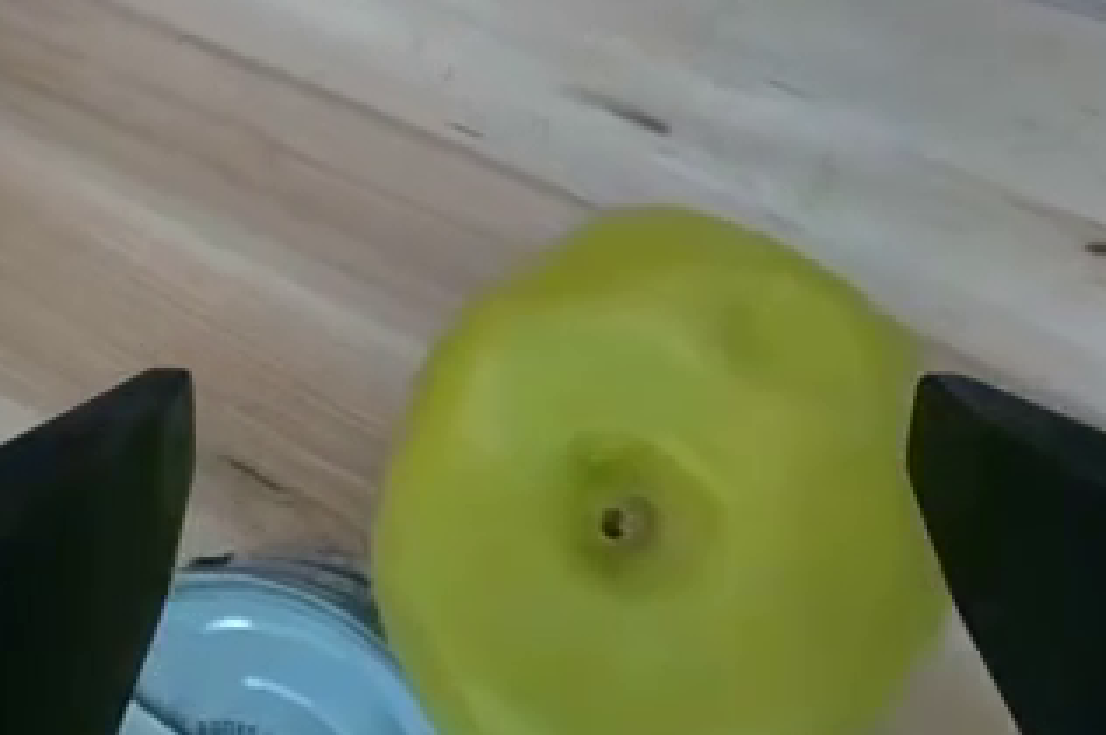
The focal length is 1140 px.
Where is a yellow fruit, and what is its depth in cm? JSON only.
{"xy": [663, 596], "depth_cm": 11.8}
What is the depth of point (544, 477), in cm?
12.5
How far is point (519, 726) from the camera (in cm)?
12.3
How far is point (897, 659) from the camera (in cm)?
11.8
